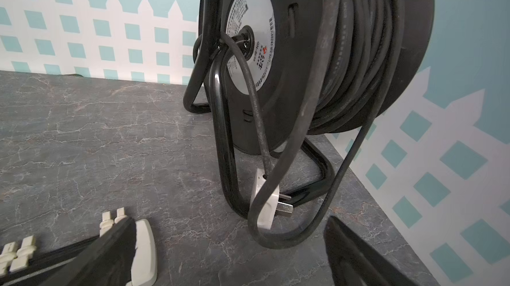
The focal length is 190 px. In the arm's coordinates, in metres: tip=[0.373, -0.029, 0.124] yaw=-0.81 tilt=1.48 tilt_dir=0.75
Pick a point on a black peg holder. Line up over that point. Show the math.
Black peg holder: pixel (36, 264)
Spot straight below the gripper: below the image
Offset right in the image ≈ -0.142 m
Offset up in the image ≈ 0.019 m
Image right, in the arm's axes = (cos(yaw), sin(yaw)) = (cos(-0.81), sin(-0.81)) = (0.689, -0.724)
Image up, in the arm's axes = (-sin(yaw), cos(yaw)) = (0.724, 0.689)
Move = offset right × image right + offset up × image up = -0.142 × (0.689, -0.724) + 0.019 × (0.724, 0.689) = (-0.084, 0.116) m
Target = tip + move = (0.373, -0.029) + (-0.084, 0.116) = (0.289, 0.087) m
Length of the move = √((-0.084)² + 0.116²) = 0.143 m
Lined up before the move (within 0.02 m)? 0.143 ≥ 0.02, so no
